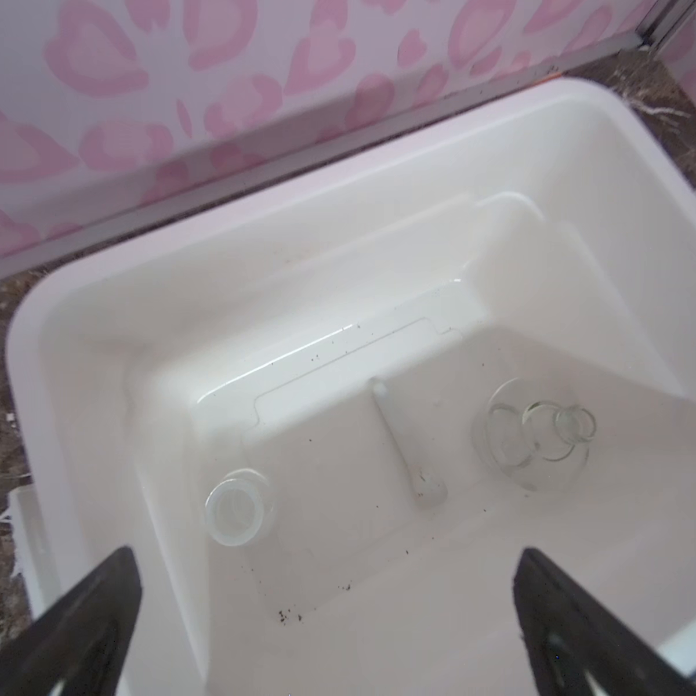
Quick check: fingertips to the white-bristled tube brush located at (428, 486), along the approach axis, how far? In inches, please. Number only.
6.8
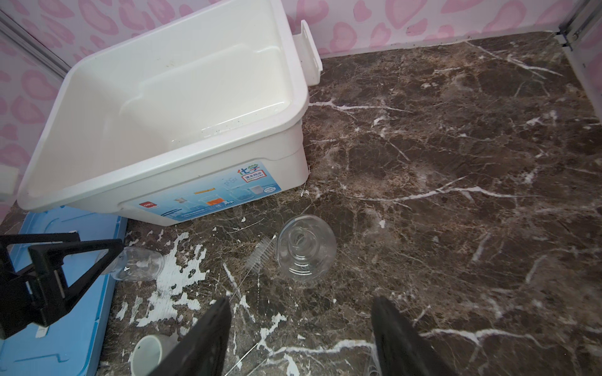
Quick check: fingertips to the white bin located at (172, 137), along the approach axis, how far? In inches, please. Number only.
14.5
